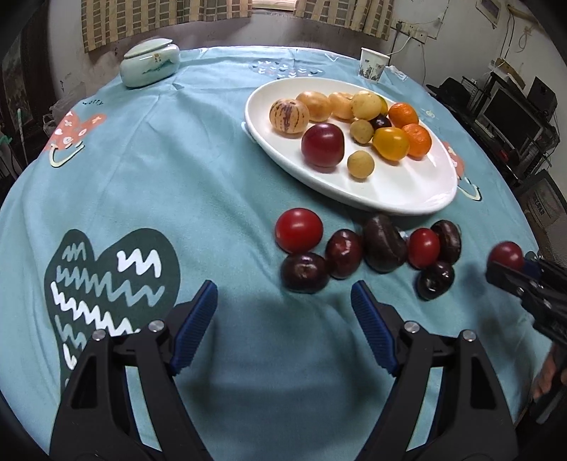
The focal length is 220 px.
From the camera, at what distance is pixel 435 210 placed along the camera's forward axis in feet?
0.492

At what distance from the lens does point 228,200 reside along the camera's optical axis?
16.8 cm

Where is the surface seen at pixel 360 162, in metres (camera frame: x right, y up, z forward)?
(0.068, 0.056, 0.178)

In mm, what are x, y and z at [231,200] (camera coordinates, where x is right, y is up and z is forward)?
(-41, 19, 168)

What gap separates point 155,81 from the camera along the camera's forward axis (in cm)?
30.8

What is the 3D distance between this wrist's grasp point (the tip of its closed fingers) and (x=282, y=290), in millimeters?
8

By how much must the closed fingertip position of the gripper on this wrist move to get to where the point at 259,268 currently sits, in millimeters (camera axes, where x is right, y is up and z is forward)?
(-16, 6, 11)

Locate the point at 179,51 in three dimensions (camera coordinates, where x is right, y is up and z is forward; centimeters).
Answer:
(-22.3, 37.1, 31.4)

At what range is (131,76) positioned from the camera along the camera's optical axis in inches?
10.63

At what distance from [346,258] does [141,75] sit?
1.517ft

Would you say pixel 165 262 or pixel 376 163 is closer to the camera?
pixel 165 262

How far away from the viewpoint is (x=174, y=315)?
8.1cm

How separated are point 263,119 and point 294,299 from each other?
181mm

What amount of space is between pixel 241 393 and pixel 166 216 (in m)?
0.137

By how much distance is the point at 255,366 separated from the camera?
10.7 centimetres

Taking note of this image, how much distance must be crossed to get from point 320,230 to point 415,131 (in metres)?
0.197

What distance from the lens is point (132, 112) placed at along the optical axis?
239 millimetres

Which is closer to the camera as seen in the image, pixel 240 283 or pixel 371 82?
pixel 240 283

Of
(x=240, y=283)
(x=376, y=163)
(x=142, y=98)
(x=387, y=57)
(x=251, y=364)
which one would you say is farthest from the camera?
(x=387, y=57)

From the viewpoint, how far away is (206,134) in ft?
0.702

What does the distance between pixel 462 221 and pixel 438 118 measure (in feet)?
0.978

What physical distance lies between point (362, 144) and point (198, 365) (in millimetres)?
261

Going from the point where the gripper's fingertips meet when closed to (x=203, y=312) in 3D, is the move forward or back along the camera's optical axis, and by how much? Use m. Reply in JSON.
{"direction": "back", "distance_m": 0.036}

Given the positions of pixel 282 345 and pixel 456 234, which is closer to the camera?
pixel 282 345

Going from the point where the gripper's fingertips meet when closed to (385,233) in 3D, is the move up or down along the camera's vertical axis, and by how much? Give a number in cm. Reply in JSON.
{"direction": "up", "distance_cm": 3.0}

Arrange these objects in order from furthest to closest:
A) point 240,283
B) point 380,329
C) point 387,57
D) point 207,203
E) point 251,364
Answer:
point 387,57, point 207,203, point 240,283, point 251,364, point 380,329

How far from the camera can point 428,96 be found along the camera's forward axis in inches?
16.25
